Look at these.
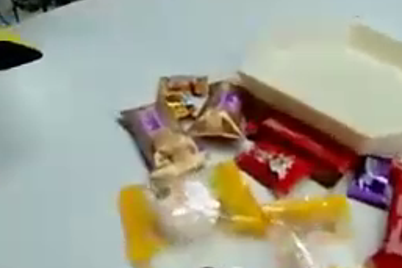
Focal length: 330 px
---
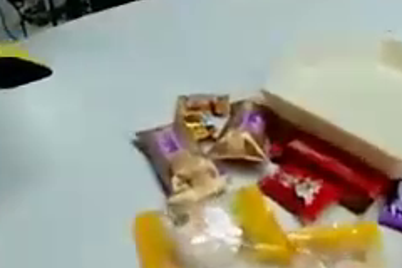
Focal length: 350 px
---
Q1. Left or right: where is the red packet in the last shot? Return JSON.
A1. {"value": "right"}

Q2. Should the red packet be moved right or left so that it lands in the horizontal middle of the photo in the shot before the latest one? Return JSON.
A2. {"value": "left"}

